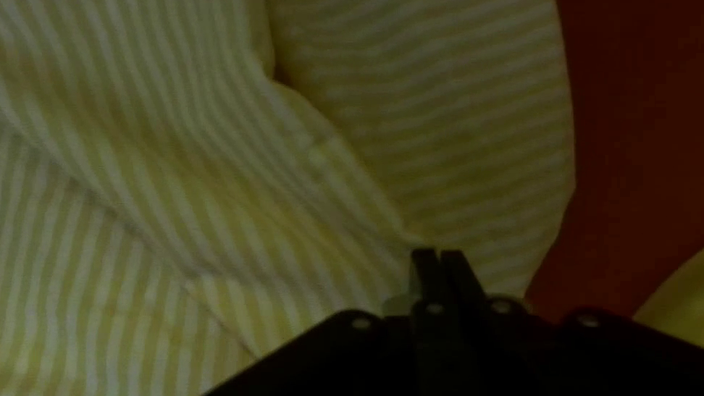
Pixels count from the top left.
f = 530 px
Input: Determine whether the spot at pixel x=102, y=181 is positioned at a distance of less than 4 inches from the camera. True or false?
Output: false
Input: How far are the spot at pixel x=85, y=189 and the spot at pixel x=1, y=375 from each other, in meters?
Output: 0.070 meters
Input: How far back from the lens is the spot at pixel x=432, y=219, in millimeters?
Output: 201 millimeters
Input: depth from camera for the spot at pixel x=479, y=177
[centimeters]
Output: 20.1 centimeters
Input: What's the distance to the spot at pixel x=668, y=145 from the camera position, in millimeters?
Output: 232 millimeters
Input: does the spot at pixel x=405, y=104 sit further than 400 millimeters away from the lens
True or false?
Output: false
